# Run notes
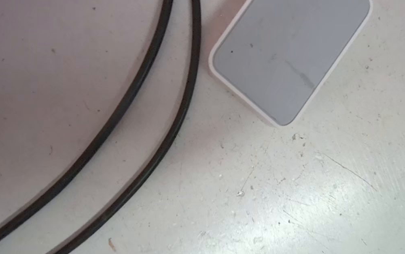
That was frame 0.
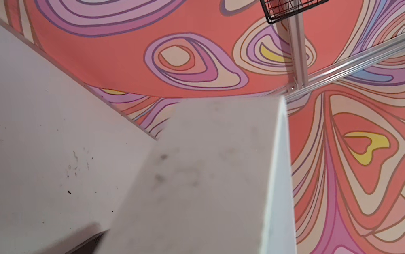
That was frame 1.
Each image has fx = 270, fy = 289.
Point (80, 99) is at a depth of 56.3 centimeters.
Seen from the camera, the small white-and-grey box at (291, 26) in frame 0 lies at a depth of 17.2 centimeters.
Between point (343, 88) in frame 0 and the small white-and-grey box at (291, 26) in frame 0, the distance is 6.3 centimeters.
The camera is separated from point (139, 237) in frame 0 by 19.9 centimeters.
